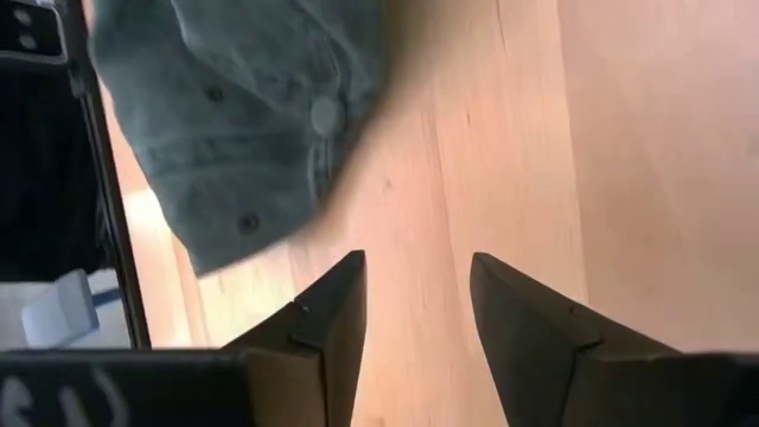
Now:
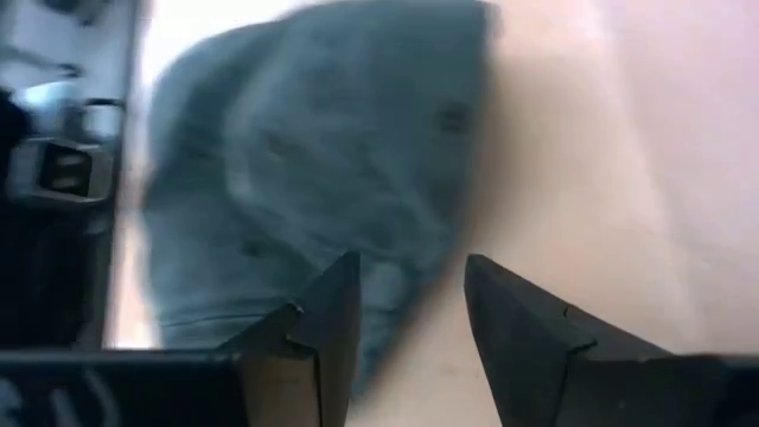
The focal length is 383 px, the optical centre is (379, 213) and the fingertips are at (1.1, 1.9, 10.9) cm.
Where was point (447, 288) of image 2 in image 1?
[380, 116]
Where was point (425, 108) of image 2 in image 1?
out of view
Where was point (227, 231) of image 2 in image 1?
[185, 78]
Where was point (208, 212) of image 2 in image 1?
[162, 60]
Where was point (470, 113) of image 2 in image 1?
out of view
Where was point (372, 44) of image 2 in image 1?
out of view
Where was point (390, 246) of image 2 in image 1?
[324, 80]
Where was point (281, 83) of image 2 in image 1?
out of view
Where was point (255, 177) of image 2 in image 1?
[194, 24]
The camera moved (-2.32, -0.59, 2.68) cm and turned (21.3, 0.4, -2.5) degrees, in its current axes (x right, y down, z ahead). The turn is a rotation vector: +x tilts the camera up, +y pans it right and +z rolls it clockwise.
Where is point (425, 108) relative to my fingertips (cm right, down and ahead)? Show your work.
In image 1: out of view, so can't triangulate
Depth ≈ 13.4 cm
Right of the camera = (x - centre x) * depth / focal length = (425 - 379) * 13.4 / 383 = 1.6 cm
Down from the camera = (y - centre y) * depth / focal length = (108 - 213) * 13.4 / 383 = -3.7 cm
Offset = (right, down, depth) - fingertips = (1.6, -3.7, 13.4) - (1.1, 1.9, 10.9) = (0.5, -5.6, 2.5) cm
Between the fingers? no
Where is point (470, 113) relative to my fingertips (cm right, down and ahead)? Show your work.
In image 1: out of view, so can't triangulate
Depth ≈ 13.3 cm
Right of the camera = (x - centre x) * depth / focal length = (470 - 379) * 13.3 / 383 = 3.2 cm
Down from the camera = (y - centre y) * depth / focal length = (113 - 213) * 13.3 / 383 = -3.5 cm
Offset = (right, down, depth) - fingertips = (3.2, -3.5, 13.3) - (1.1, 1.9, 10.9) = (2.1, -5.4, 2.4) cm
Between the fingers? no
